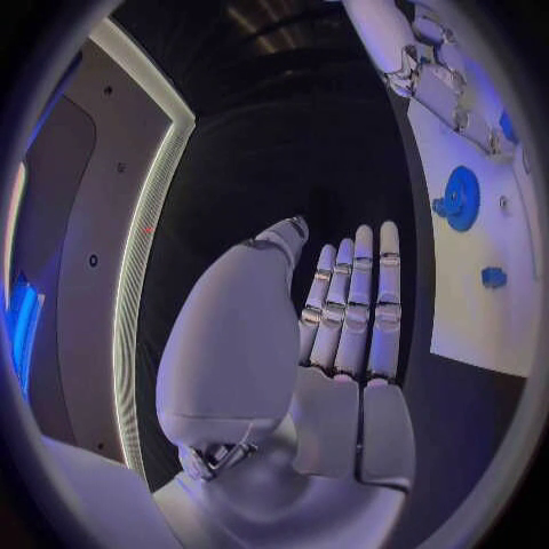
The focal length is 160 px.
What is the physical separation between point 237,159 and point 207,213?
0.993ft

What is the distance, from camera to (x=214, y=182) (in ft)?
2.65

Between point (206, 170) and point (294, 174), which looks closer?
point (294, 174)

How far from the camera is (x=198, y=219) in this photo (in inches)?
30.94

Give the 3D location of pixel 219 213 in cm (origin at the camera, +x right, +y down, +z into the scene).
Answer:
(-29.1, -25.0, 73.6)

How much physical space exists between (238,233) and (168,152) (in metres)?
1.05

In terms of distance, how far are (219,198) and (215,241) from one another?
210 mm

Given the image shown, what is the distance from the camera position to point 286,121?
0.71 metres

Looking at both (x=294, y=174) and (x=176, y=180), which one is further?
(x=176, y=180)

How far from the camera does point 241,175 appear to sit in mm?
740

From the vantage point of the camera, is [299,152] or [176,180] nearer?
[299,152]

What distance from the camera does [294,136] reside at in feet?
2.18

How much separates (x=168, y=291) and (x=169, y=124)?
47.99 inches

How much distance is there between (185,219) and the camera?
82.9cm

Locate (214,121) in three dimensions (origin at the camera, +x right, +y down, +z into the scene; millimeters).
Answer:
(-522, -1033, 1008)

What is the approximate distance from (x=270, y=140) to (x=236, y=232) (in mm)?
462

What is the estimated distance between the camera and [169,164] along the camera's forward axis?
0.99m

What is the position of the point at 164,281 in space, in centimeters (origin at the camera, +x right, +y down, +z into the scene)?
(-67.5, 3.4, 79.4)

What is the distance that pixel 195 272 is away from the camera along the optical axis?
2.344 feet

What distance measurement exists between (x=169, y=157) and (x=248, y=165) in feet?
2.79

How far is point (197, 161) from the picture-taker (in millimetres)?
937
